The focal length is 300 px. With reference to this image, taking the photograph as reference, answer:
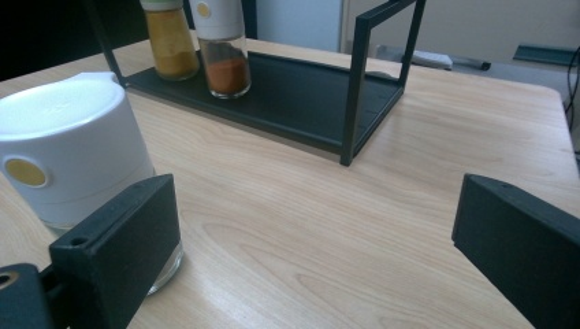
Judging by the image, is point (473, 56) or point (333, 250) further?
point (473, 56)

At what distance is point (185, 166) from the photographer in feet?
1.11

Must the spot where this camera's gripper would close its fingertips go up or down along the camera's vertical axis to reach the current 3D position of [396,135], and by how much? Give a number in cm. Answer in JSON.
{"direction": "up", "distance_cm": 4.3}

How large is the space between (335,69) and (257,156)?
24.9 centimetres

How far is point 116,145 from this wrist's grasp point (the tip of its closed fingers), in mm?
96

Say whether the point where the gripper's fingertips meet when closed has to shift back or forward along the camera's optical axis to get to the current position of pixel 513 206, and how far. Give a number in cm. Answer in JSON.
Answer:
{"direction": "back", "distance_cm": 4.0}

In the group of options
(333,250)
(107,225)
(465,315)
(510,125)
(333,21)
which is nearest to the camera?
(107,225)

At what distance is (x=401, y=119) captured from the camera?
395 millimetres

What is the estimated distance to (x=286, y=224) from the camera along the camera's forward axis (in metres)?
0.26

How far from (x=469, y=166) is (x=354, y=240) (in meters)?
0.16

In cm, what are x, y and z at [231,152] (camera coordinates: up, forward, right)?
(1.4, 35.4, -6.8)

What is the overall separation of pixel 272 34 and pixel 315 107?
1905mm

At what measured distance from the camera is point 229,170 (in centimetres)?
32.6

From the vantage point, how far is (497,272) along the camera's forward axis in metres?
0.08

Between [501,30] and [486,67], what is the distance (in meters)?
0.72

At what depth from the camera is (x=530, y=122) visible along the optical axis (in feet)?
1.24

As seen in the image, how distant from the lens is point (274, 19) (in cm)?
203.4

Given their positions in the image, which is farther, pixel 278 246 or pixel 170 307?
pixel 278 246

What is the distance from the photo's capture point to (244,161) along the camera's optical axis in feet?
1.11

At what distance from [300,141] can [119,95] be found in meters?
0.23

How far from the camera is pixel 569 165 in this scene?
306 mm

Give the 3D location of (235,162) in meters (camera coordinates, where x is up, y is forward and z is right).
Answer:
(0.003, 0.338, -0.061)

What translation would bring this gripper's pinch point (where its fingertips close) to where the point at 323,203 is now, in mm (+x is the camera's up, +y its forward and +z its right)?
(-29, 164, 23)

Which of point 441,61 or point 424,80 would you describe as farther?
point 441,61

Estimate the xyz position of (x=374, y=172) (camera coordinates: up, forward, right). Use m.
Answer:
(-0.008, 0.310, 0.088)

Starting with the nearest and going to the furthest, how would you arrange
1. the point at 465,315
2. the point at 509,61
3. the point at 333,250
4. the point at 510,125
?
the point at 465,315, the point at 333,250, the point at 510,125, the point at 509,61

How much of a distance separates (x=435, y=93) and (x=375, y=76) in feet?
0.31
